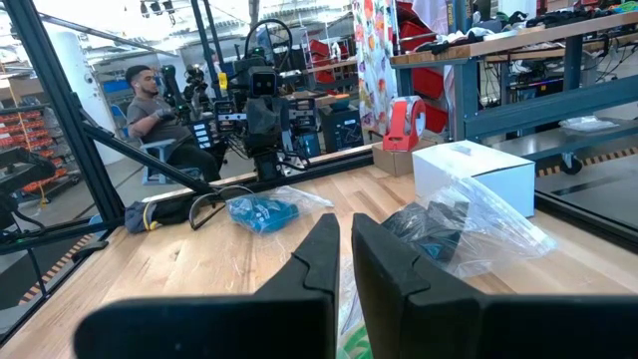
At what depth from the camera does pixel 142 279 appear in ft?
1.584

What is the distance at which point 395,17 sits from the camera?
2.644 m

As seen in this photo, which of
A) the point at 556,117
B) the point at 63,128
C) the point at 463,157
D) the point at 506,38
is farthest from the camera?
the point at 556,117

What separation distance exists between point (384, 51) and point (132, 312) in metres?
3.116

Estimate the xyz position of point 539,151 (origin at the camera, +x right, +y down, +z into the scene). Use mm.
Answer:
(1083, -133, 1579)

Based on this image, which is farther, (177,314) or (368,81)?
(368,81)

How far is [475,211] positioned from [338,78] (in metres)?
4.785

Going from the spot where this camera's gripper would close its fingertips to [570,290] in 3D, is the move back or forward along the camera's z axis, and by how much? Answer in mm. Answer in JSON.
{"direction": "forward", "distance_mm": 201}

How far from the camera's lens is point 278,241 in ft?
1.689

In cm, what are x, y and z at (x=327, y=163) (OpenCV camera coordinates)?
(2.3, -3.8, 81.6)

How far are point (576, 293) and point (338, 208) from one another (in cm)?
35.3

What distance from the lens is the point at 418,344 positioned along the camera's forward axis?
57 mm

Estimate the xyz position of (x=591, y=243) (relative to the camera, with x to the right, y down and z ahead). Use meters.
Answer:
(0.310, 0.074, 0.366)

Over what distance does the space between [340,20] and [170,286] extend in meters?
4.861

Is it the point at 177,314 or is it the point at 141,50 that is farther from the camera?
the point at 141,50

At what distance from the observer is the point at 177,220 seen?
66.3 cm

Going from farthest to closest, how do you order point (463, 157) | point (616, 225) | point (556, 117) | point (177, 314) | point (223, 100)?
point (556, 117), point (223, 100), point (463, 157), point (616, 225), point (177, 314)

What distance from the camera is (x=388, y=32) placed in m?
2.709

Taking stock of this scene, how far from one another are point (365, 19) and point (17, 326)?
3.354 meters

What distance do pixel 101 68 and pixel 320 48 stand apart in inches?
117.59

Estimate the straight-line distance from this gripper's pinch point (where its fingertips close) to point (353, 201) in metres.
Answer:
0.494

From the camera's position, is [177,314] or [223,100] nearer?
[177,314]

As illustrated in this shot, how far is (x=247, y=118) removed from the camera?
22.00 inches

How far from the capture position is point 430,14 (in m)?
2.573

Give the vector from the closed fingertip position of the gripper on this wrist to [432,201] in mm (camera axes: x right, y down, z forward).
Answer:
(136, 12, 311)

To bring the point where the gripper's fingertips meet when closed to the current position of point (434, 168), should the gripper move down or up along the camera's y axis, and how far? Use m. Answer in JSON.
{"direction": "up", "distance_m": 0.034}

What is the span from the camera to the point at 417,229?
37.1 cm
